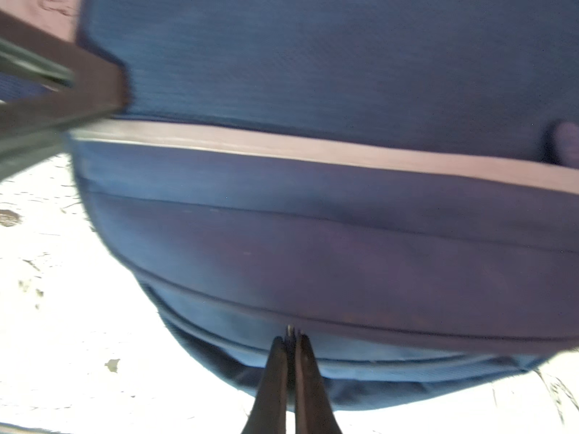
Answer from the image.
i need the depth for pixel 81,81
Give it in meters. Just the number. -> 0.08
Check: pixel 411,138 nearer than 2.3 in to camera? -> no
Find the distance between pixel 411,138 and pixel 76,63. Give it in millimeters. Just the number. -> 114
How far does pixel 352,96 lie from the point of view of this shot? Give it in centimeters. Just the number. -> 8
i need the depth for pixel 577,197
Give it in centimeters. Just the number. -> 9
